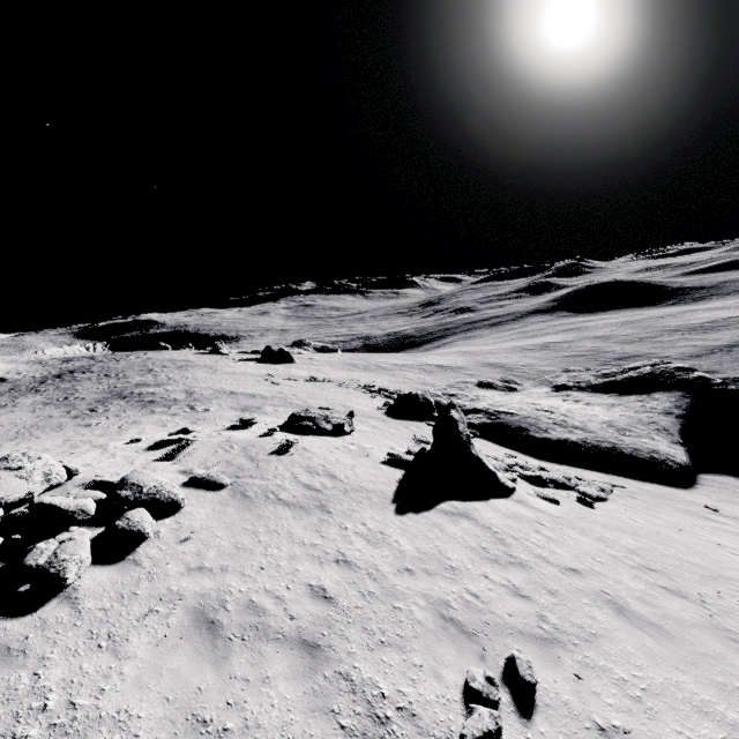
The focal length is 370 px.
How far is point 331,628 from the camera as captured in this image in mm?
6422

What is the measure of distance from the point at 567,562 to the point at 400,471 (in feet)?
19.1

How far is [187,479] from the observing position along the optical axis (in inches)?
416

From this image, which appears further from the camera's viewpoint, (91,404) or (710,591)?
(91,404)

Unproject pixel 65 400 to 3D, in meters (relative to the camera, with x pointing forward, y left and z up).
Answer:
(30.83, 25.39, -2.55)

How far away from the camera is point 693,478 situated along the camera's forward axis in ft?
68.9

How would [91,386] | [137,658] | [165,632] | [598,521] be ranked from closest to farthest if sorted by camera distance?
[137,658] → [165,632] → [598,521] → [91,386]

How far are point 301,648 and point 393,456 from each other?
863cm

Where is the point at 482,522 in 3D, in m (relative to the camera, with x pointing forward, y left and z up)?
(10.71, -3.26, -4.43)

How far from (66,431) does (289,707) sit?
21.9 m

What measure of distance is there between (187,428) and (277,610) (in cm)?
975

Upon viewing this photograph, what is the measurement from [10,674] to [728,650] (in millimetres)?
12117

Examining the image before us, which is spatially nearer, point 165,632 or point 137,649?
point 137,649

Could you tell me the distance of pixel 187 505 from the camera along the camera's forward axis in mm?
9344

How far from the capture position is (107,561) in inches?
282

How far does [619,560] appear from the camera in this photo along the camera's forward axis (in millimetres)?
10094

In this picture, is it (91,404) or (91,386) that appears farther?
(91,386)

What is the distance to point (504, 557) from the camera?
921 cm

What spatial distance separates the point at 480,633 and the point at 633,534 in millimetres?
8362

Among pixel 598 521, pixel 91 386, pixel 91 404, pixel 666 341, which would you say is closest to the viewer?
pixel 598 521

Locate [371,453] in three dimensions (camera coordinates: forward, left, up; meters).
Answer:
(14.93, -0.07, -3.38)

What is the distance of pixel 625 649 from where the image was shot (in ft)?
22.9

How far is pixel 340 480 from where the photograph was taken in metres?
11.8
